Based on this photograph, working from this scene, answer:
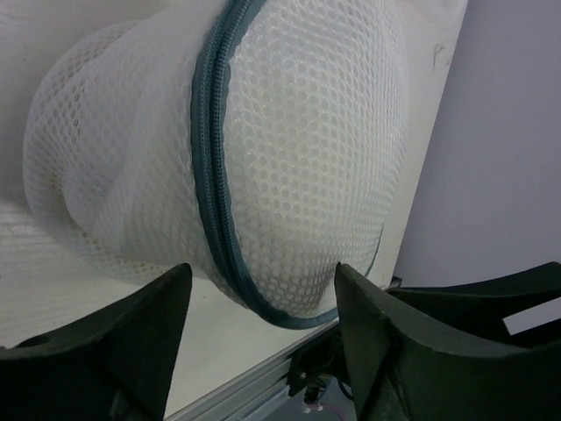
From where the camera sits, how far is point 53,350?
0.212 feet

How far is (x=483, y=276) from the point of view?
0.664 meters

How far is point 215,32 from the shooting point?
0.090 m

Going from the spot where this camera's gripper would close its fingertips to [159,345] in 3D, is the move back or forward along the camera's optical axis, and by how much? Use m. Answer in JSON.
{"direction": "back", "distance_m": 0.041}

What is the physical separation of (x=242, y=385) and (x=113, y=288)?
8.59 inches

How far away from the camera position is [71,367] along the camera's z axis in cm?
6.2

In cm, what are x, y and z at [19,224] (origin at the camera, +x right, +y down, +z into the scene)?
(-13.7, 0.5, 17.9)

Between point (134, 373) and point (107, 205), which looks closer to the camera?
point (134, 373)

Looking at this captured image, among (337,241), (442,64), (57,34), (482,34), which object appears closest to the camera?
(337,241)

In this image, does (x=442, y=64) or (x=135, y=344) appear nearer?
(x=135, y=344)

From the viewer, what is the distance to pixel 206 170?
9.4 cm

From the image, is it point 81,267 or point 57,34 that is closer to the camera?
point 57,34

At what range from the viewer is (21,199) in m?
0.176

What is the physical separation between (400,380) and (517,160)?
0.690 metres

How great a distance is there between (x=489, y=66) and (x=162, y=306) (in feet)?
2.439

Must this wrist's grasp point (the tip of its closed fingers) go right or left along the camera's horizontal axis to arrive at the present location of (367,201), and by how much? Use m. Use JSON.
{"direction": "right", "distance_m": 0.044}

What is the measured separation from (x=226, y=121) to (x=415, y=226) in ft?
2.324

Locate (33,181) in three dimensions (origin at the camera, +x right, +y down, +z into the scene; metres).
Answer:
(-0.117, -0.016, 0.161)

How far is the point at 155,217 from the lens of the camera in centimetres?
11.0

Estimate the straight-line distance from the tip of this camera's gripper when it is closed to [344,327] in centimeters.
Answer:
4.0

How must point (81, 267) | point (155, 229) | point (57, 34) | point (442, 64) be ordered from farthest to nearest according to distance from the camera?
point (442, 64), point (81, 267), point (57, 34), point (155, 229)

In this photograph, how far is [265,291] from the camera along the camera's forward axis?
0.399 feet

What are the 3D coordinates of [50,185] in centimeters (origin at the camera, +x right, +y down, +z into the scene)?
(-10.9, -1.4, 16.1)

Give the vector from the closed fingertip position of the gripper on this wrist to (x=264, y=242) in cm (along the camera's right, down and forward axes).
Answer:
(0.2, -1.6, -3.6)

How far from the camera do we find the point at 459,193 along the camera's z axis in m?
0.681

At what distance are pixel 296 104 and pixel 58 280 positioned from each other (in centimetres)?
18.0

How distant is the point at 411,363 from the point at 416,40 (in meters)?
0.524
